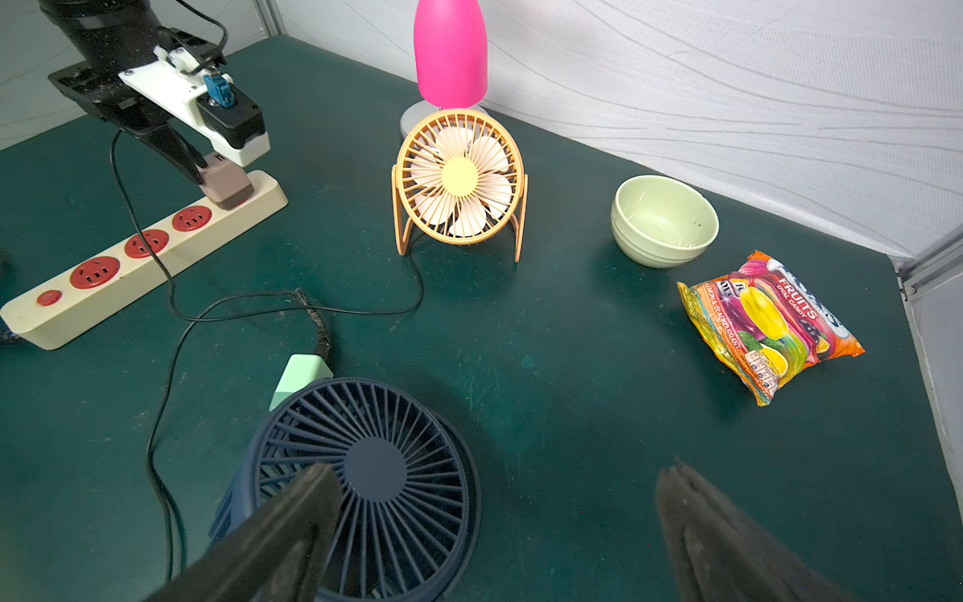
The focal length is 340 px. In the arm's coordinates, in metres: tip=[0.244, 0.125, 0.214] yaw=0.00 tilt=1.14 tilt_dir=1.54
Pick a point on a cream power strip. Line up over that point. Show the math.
Cream power strip: pixel (98, 285)
Where the gripper would land: (472, 545)
Error right in the picture ~ -0.369 m
Error up in the picture ~ 0.183 m
Picture right, in the arm's axes = (cos(yaw), sin(yaw)) = (cos(0.00), sin(0.00)) = (1.000, 0.000)
Picture up, in the arm's axes = (-sin(yaw), cos(yaw)) = (0.000, 1.000)
Move = error right * picture right + error up * picture up = -0.369 * (1.000, 0.000) + 0.183 * (0.000, 1.000) = (-0.369, 0.183) m
Goal = tip + move = (0.244, 0.125) + (-0.369, 0.183) = (-0.125, 0.308) m
Distance to move = sqrt((-0.369)**2 + 0.183**2) = 0.412 m
Already lined up (within 0.02 m)? 0.412 >= 0.02, so no
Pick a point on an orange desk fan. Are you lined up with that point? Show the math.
Orange desk fan: pixel (459, 180)
Where the gripper would land: (472, 545)
Error right in the picture ~ -0.031 m
Error up in the picture ~ 0.292 m
Picture right, in the arm's axes = (cos(yaw), sin(yaw)) = (cos(0.00), sin(0.00)) = (1.000, 0.000)
Picture up, in the arm's axes = (-sin(yaw), cos(yaw)) = (0.000, 1.000)
Move = error right * picture right + error up * picture up = -0.031 * (1.000, 0.000) + 0.292 * (0.000, 1.000) = (-0.031, 0.292) m
Goal = tip + move = (0.244, 0.125) + (-0.031, 0.292) = (0.213, 0.417) m
Distance to move = sqrt((-0.031)**2 + 0.292**2) = 0.294 m
Lined up (within 0.02 m)? 0.294 >= 0.02, so no
